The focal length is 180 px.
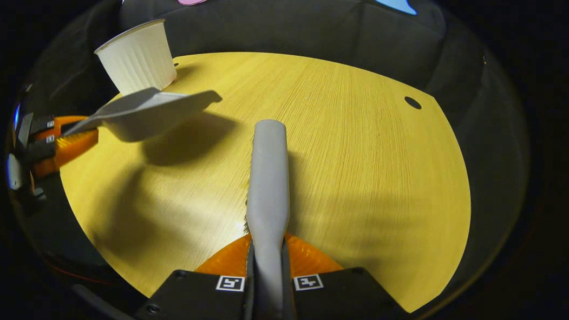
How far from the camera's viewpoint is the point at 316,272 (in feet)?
0.267

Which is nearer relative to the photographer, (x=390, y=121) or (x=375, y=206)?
(x=375, y=206)

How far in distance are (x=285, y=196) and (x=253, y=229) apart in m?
0.036

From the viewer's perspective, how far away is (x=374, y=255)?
0.526 feet

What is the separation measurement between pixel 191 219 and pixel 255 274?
13.0 cm

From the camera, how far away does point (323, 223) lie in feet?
0.609

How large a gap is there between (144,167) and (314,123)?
0.297 m

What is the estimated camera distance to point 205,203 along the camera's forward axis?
19.2cm

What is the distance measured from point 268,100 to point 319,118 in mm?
104

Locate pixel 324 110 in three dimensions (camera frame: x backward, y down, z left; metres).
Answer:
(-0.301, -0.102, -0.074)

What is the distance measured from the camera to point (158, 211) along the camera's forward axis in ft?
0.586

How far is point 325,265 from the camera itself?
0.287 feet

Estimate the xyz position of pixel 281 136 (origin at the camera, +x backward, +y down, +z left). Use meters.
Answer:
(-0.155, -0.024, 0.003)

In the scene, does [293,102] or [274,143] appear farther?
[293,102]

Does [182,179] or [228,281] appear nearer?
[228,281]

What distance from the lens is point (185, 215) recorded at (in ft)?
0.591

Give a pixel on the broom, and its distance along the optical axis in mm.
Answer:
(268, 178), 130 mm

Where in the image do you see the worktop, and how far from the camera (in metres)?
(354, 167), 0.234 metres

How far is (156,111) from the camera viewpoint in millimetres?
149
